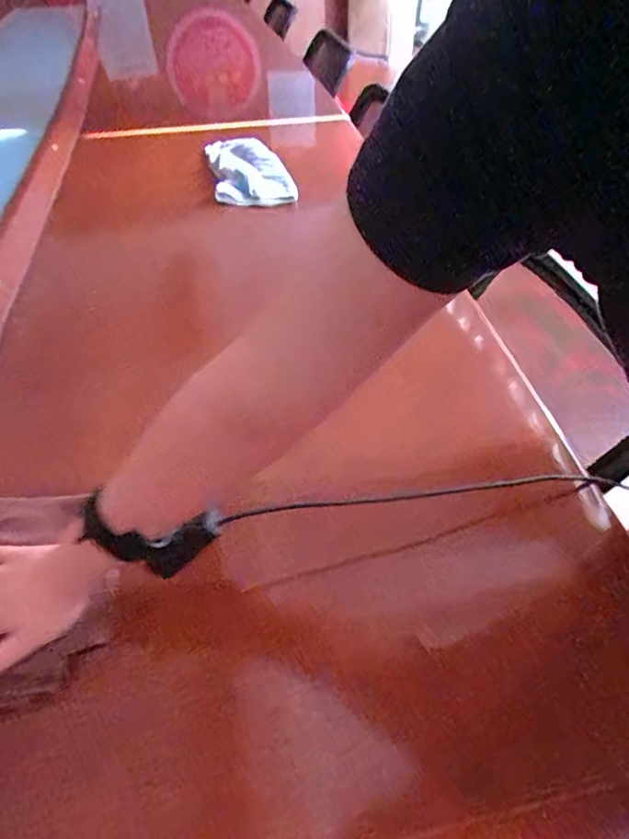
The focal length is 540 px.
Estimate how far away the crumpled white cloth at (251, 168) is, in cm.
113.8
